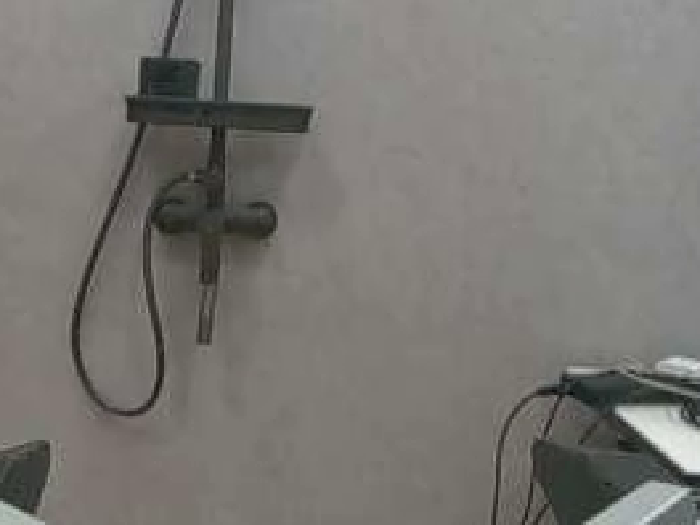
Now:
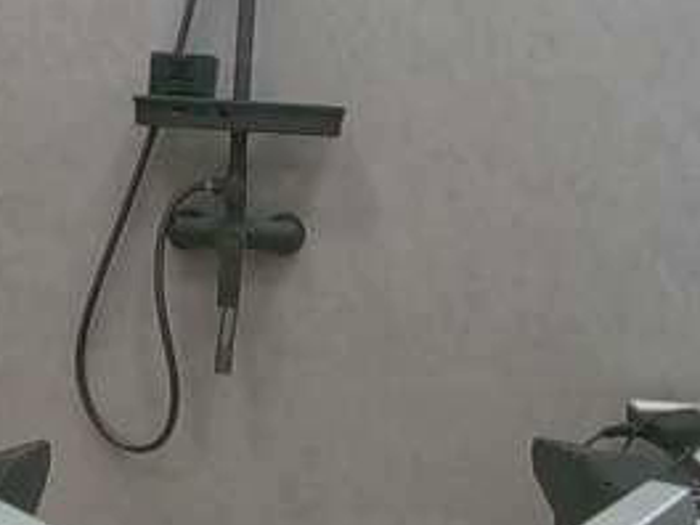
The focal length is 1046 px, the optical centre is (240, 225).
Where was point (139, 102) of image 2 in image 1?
[129, 101]
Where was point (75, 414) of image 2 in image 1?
[71, 383]
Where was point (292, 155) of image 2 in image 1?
[266, 149]
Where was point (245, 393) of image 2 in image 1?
[223, 362]
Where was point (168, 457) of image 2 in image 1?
[154, 420]
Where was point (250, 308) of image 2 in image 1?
[228, 286]
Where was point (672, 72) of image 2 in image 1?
[602, 77]
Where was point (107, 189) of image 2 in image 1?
[100, 180]
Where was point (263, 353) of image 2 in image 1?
[240, 327]
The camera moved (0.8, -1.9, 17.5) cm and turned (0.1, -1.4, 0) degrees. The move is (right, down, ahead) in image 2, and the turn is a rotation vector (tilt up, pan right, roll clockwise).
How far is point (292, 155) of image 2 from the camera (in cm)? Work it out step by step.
Same point in image 1: (266, 149)
Lens distortion: small
Without the rotation = (266, 149) rotated by (-0.1, 1.4, 0) degrees = (292, 151)
Disparity in y = 151 - 155 = -4 px, too small to triangulate
Depth by eye ≈ 149.6 cm
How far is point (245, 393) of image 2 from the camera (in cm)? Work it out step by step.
Same point in image 1: (223, 362)
Lens distortion: small
Without the rotation = (223, 362) rotated by (-0.1, 1.4, 0) degrees = (249, 364)
Disparity in y = 364 - 393 = -29 px
Pixels from centre = 364 - 225 = 139 px
Depth = (focal length × move down - pixels from centre × move ahead) / disparity = (1046 × (-1.9) - 139 × 17.5) / (-29) = (-1987.4 - 2432.5) / (-29) = -4419.9 / (-29) = 152.4 cm
